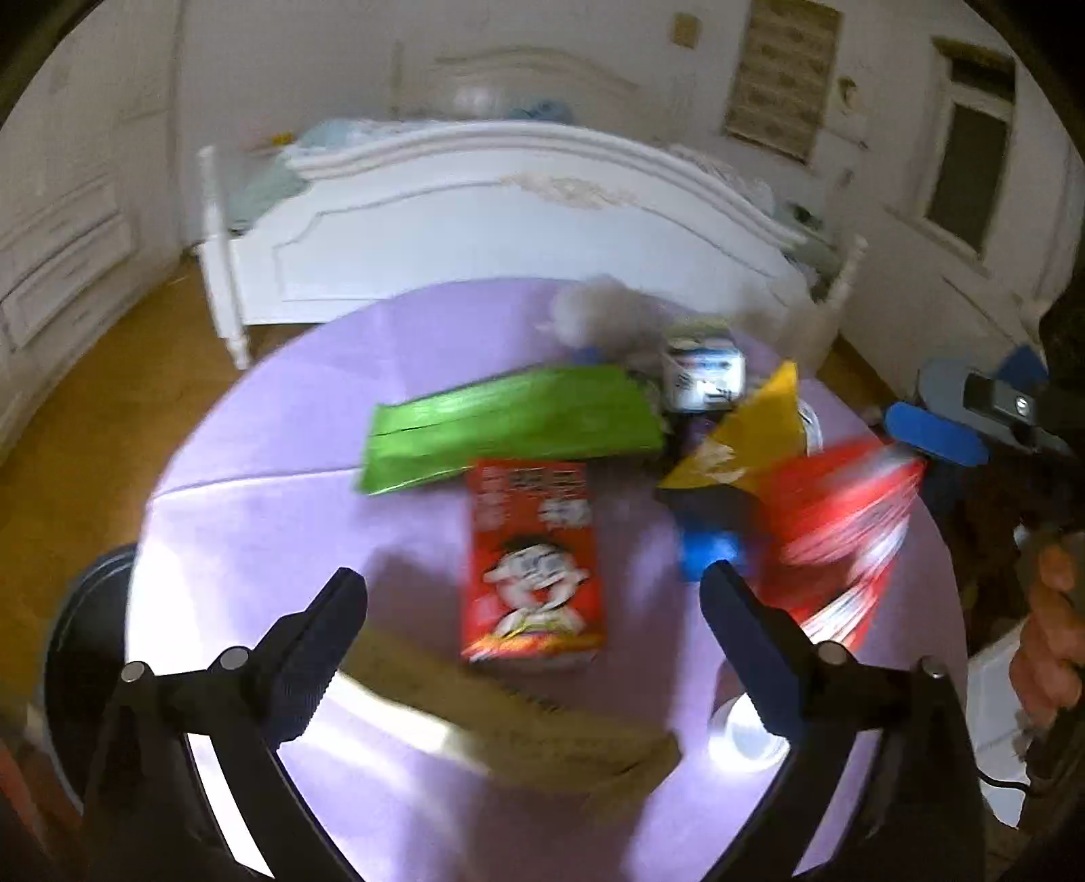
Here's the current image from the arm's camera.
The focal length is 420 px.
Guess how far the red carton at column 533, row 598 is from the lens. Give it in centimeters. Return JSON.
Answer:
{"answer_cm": 13.6}
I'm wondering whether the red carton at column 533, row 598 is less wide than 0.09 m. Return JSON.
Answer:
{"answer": true}
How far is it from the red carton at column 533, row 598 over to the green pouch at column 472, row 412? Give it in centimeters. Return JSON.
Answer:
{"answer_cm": 9.4}
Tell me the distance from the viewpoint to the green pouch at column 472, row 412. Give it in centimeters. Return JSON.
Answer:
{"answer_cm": 19.4}
